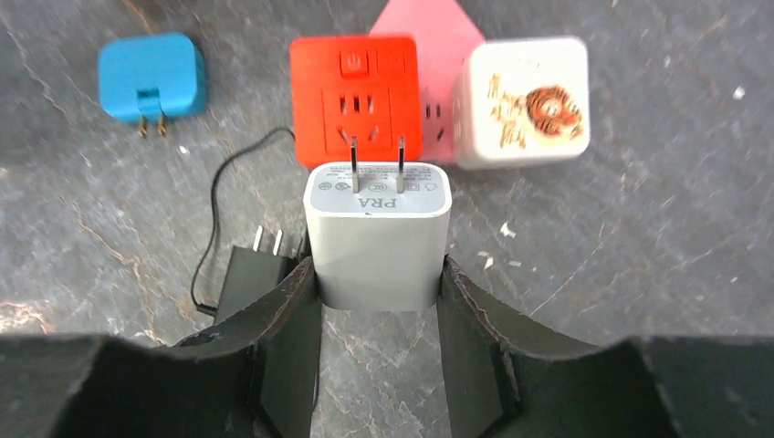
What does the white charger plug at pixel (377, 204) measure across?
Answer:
4.0 cm
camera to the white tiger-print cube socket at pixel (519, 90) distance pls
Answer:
18.3 cm
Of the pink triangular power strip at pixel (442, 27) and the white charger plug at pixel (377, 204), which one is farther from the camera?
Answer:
The pink triangular power strip
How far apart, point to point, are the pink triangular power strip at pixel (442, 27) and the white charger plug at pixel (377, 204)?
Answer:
17.7 cm
